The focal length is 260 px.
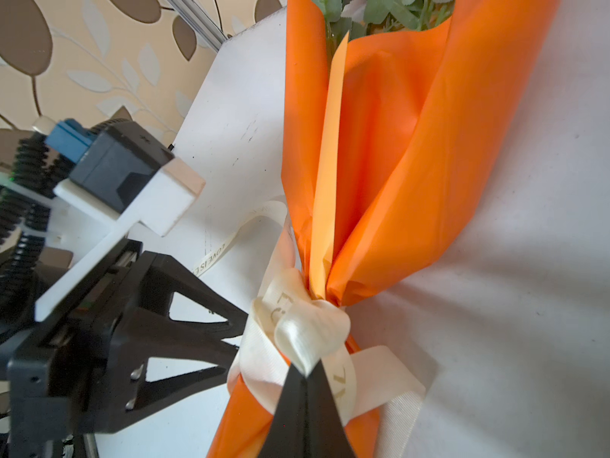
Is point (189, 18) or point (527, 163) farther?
point (189, 18)

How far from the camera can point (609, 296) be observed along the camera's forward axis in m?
0.117

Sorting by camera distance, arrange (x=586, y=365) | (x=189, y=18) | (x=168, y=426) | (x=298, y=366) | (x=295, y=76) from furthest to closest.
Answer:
1. (x=189, y=18)
2. (x=168, y=426)
3. (x=295, y=76)
4. (x=586, y=365)
5. (x=298, y=366)

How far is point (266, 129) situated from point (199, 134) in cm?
22.2

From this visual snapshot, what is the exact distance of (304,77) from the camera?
0.610 feet

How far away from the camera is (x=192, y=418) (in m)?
0.250

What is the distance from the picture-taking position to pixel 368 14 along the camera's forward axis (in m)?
0.262

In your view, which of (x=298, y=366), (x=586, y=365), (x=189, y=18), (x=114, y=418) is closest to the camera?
(x=298, y=366)

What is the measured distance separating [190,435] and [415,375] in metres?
0.219

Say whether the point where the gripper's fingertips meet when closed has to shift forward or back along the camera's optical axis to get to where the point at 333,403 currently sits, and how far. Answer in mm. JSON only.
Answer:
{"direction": "back", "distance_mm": 25}

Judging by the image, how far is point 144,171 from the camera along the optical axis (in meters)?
0.122

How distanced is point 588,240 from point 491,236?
0.039 meters

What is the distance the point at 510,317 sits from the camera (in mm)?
135

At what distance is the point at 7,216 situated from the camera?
11.9 cm

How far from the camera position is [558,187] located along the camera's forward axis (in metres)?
0.138

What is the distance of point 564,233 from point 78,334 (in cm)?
25.4

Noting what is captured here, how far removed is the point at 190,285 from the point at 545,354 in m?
0.213

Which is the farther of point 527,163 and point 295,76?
point 295,76

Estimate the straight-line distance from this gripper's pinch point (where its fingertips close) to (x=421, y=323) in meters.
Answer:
0.097

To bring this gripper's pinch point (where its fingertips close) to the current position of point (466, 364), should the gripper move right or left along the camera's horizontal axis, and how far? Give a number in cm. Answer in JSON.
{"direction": "right", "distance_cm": 8.8}

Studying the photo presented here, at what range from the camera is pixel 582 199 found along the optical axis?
131 mm

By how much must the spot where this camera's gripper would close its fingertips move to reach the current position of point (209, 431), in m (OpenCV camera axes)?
(-0.084, 0.120, 0.137)

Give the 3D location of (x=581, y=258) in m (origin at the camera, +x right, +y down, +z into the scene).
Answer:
(0.135, 0.014, 0.125)

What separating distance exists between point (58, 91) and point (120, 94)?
0.336 ft

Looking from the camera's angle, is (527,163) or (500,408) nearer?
(500,408)

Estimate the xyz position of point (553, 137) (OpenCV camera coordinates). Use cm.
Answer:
(14.4, -5.0, 14.7)

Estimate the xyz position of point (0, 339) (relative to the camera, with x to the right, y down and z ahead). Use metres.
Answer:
(-0.149, 0.050, 0.127)
